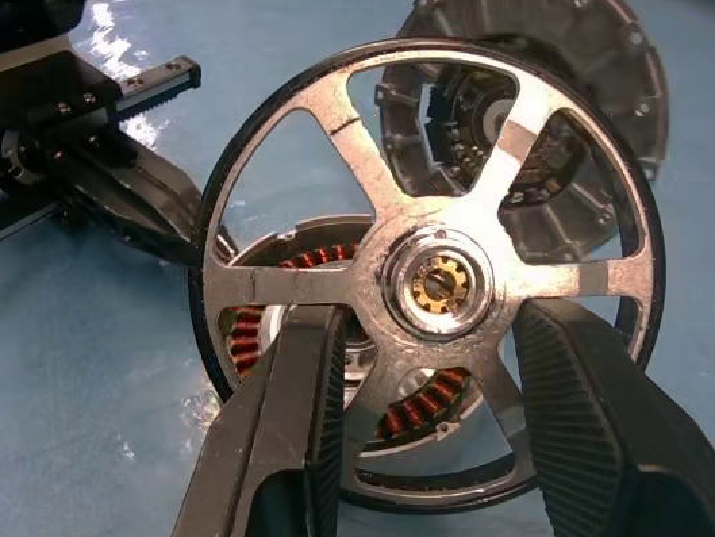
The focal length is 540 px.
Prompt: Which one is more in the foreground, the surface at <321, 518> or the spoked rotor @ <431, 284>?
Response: the surface at <321, 518>

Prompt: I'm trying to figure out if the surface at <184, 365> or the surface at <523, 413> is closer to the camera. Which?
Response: the surface at <523, 413>

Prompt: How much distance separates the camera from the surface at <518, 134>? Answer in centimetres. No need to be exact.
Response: about 9 cm

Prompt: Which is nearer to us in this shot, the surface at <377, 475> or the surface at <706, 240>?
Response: the surface at <377, 475>

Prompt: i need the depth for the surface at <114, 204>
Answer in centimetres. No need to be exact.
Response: about 19 cm

